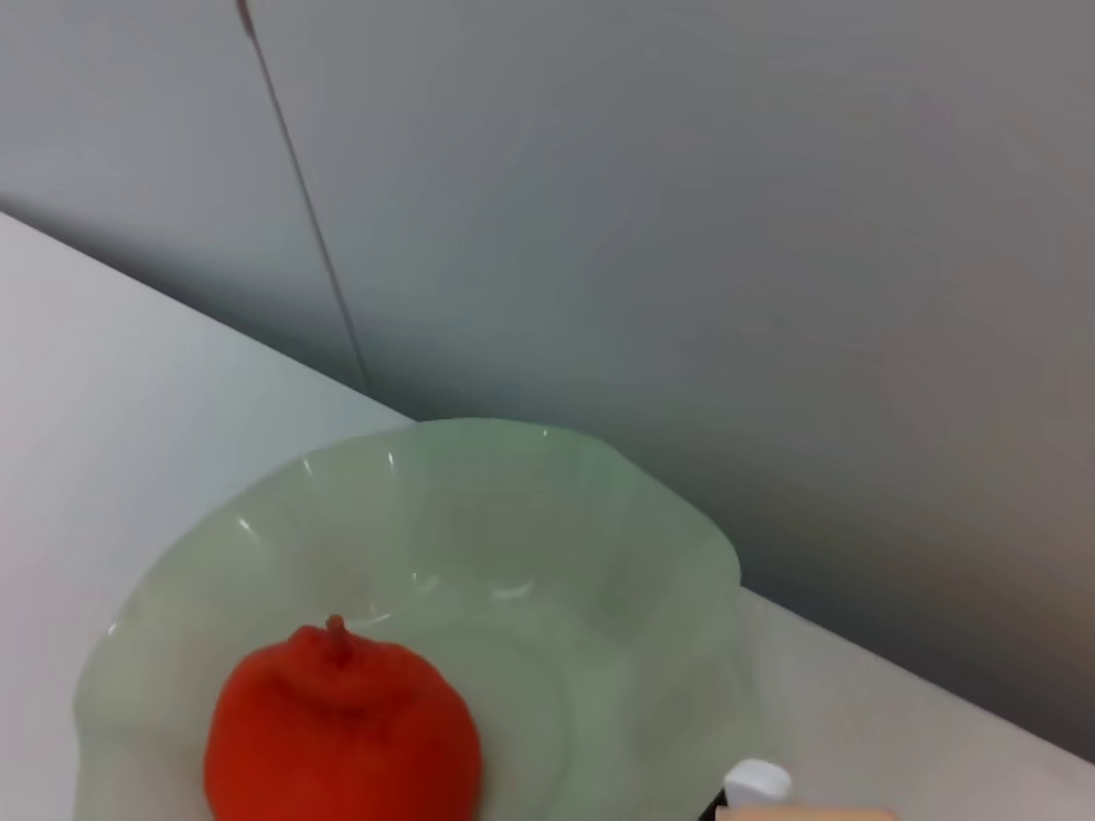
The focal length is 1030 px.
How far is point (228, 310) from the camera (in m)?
0.62
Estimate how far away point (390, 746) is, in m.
0.31
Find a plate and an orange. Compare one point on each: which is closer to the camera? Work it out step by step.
Plate: at (567, 513), depth ≈ 39.0 cm
Orange: at (343, 744), depth ≈ 30.6 cm
Compare the depths: 30.6 < 39.0
Answer: orange
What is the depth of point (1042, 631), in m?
0.38
